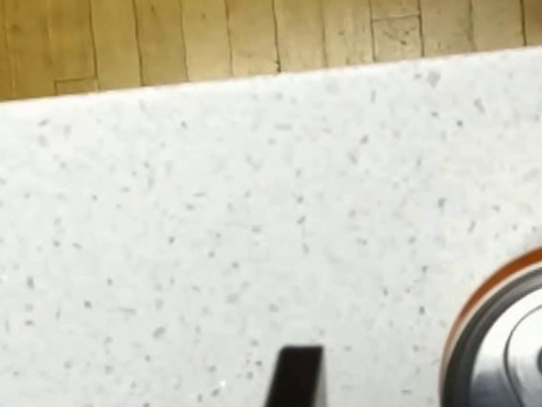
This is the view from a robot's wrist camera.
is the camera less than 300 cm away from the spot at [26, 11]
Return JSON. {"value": true}
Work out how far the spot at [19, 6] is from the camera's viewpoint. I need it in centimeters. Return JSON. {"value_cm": 127.8}
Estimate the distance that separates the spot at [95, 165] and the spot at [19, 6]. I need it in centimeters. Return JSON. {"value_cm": 103.4}
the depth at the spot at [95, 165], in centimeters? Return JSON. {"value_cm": 29.9}
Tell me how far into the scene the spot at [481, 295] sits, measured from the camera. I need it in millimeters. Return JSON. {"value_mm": 170}
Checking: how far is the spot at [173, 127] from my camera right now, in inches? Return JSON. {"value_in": 11.5}
